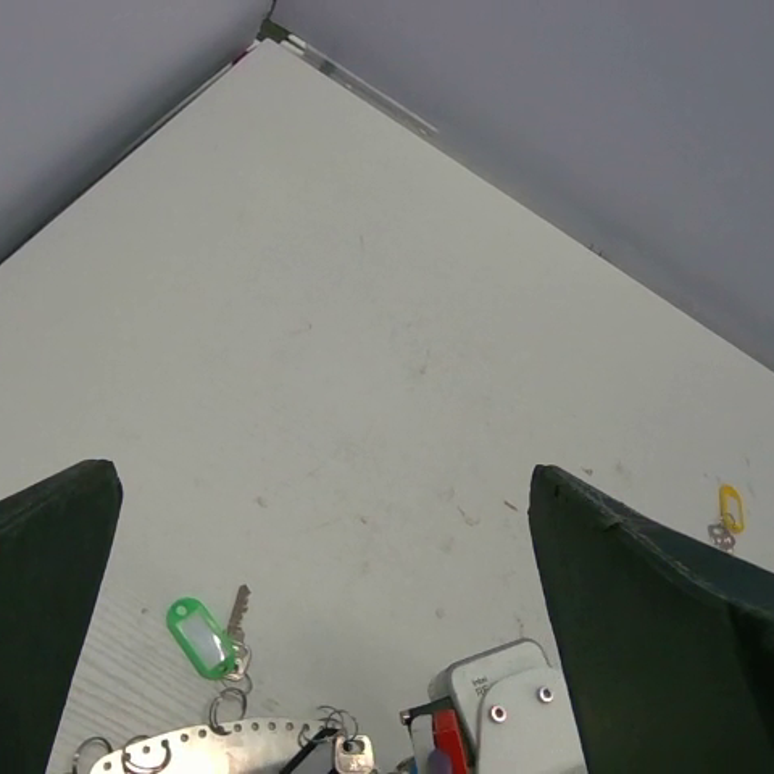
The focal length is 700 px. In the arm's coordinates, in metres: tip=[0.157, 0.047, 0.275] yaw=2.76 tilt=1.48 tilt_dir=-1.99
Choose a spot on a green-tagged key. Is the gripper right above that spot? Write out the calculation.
Green-tagged key: at (200, 636)
Going straight down, the gripper lands at: (135, 697)
Gap right in the picture ≈ 0.030 m
Gap up in the picture ≈ 0.035 m
Picture right, in the arm's axes = (cos(yaw), sin(yaw)) = (cos(2.76), sin(2.76)) = (-0.928, 0.372)
Picture up, in the arm's axes = (-sin(yaw), cos(yaw)) = (-0.372, -0.928)
Move = gap right * picture right + gap up * picture up = 0.030 * (-0.928, 0.372) + 0.035 * (-0.372, -0.928) = (-0.041, -0.021) m
New position = tip + move = (0.157, 0.047) + (-0.041, -0.021) = (0.116, 0.026) m
Length of the move = sqrt((-0.041)^2 + (-0.021)^2) = 0.046 m
Lined up (within 0.02 m)? 0.046 >= 0.02, so no
